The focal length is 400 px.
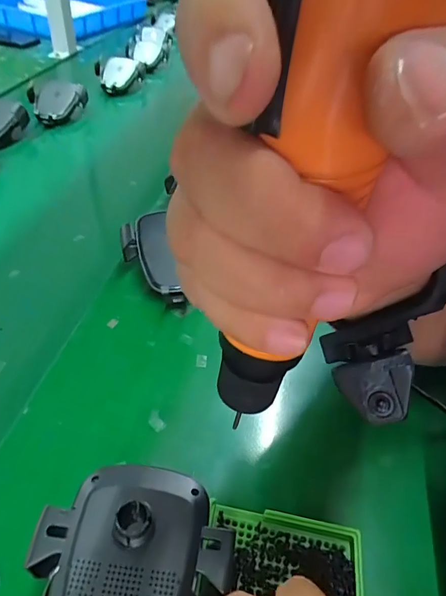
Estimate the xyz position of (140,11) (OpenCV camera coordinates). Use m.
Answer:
(-0.241, -0.831, 1.193)

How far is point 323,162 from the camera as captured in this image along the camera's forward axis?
0.319 feet

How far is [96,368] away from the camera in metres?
0.314

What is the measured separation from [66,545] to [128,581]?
0.035m

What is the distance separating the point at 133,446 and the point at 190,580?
0.124 meters

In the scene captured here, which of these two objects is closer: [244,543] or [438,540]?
[244,543]

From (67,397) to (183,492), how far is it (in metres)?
0.141

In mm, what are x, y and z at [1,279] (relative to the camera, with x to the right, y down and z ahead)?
(-235, -19, 422)

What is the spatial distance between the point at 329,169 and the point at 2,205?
587 millimetres

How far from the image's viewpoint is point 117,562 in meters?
0.182

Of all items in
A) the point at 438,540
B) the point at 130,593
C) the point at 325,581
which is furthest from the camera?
the point at 438,540

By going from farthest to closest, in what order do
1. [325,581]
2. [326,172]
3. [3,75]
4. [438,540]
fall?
[3,75] → [438,540] → [325,581] → [326,172]

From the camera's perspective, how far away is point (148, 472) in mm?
218

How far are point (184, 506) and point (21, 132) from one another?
25.12 inches

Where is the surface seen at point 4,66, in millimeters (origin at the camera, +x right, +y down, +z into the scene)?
(-467, -492, 862)

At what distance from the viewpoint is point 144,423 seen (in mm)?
301

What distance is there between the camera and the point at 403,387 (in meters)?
0.169

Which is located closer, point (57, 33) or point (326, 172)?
point (326, 172)

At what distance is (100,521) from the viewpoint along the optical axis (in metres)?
0.194

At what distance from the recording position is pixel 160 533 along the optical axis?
0.194 m

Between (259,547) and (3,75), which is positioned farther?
(3,75)

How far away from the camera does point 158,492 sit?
0.209m

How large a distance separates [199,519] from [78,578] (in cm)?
6.1
